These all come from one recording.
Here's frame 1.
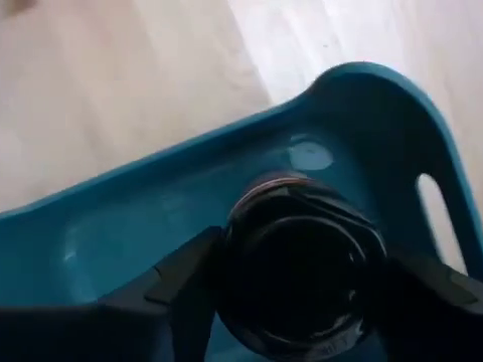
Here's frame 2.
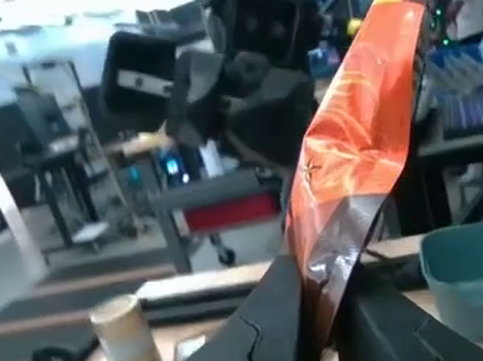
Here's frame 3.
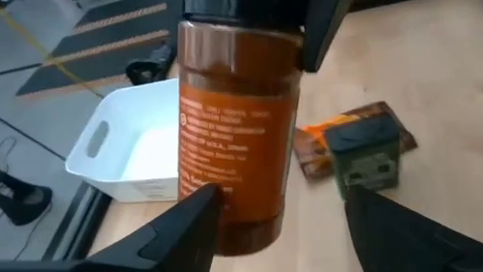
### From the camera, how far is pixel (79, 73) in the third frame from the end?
18.8cm

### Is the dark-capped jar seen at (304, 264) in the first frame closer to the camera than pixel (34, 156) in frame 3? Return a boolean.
True

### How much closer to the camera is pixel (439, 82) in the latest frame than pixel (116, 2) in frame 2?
449.7cm

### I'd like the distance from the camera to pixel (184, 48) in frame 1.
18.2cm

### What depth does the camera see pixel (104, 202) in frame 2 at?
480.9cm

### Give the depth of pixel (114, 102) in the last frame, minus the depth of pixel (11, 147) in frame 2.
-463.4cm

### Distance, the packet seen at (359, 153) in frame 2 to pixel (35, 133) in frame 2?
448.9cm

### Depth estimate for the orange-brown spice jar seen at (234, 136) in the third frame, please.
10.0cm

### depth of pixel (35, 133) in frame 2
418.8cm

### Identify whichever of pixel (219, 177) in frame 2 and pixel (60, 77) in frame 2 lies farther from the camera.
Pixel (60, 77) in frame 2

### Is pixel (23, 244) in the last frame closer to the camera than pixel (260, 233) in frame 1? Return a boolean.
False

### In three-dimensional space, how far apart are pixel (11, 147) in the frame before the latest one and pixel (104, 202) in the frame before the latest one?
120.2cm

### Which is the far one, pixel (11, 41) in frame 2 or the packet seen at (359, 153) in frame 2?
Pixel (11, 41) in frame 2

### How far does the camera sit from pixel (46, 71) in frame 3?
303.3cm

